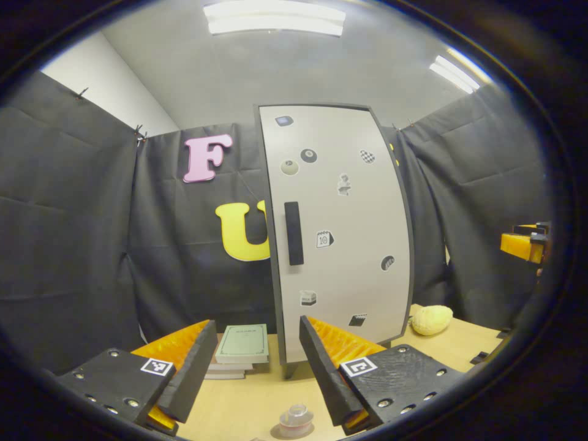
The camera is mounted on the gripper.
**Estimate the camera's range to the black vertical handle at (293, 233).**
45.2 centimetres.

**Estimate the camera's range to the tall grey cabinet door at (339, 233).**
47.6 centimetres.

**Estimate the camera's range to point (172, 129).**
214.4 centimetres.

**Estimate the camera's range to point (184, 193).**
92.6 centimetres.

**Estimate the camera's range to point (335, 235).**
47.4 centimetres.

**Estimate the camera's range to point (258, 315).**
85.4 centimetres.

